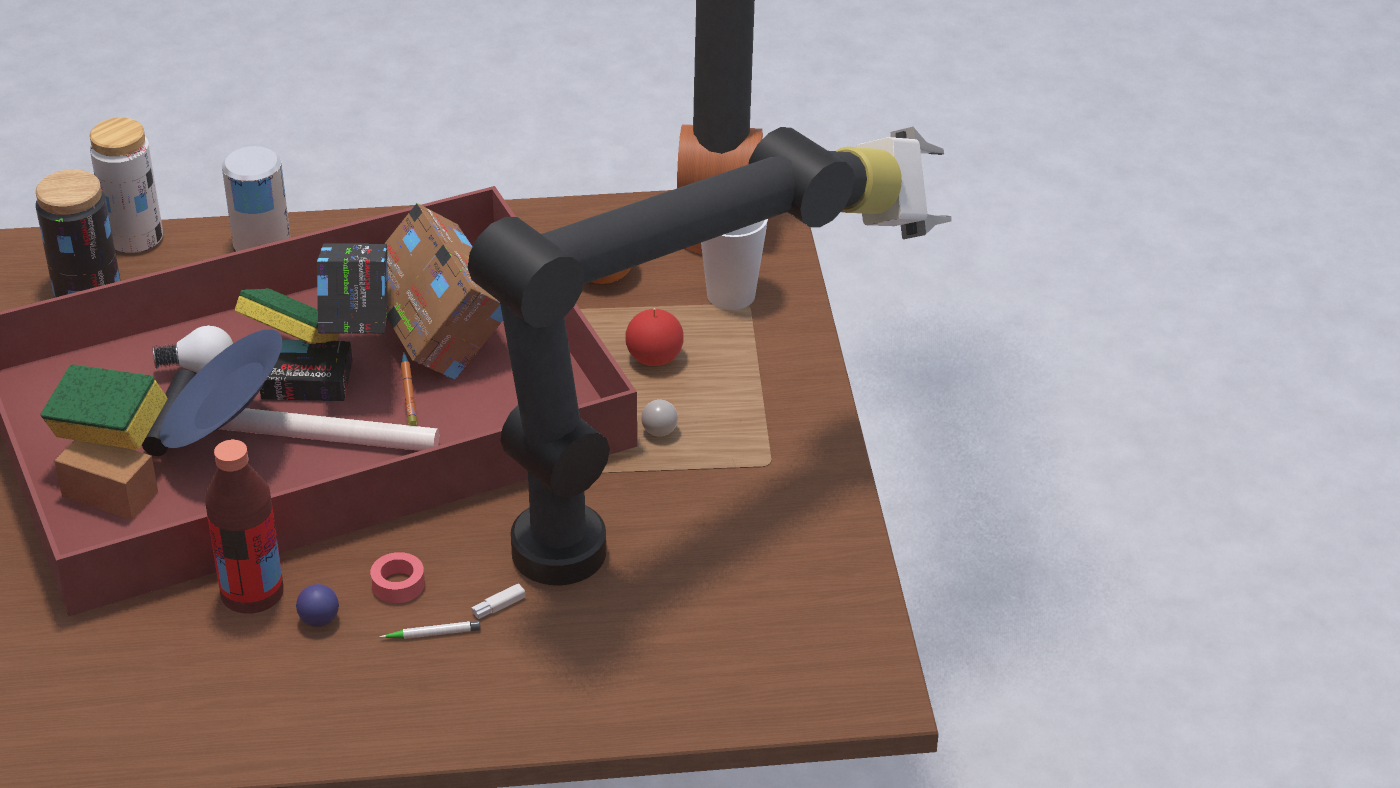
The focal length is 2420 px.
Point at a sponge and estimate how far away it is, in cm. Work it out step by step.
Position in the image: (104, 406)
Edges: (50, 398), (158, 414)
Size in pixels = sqrt((158 - 50)**2 + (414 - 398)**2) = 109 px
Real size ~ 11.4 cm
Depth = focal length * real size / size in pixels = 2420 * 11.4 / 109 = 253.1 cm
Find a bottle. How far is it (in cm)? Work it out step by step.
Position in the image: (243, 532)
Edges: (210, 531), (274, 521)
Size in pixels = sqrt((274 - 210)**2 + (531 - 521)**2) = 65 px
Real size ~ 6.0 cm
Depth = focal length * real size / size in pixels = 2420 * 6.0 / 65 = 223.4 cm
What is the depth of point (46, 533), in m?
2.31
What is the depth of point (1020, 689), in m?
3.45
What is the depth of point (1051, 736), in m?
3.38
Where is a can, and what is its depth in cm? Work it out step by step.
Position in the image: (255, 197)
Edges: (249, 146), (262, 244)
Size in pixels = sqrt((262 - 249)**2 + (244 - 146)**2) = 99 px
Real size ~ 11.1 cm
Depth = focal length * real size / size in pixels = 2420 * 11.1 / 99 = 271.3 cm
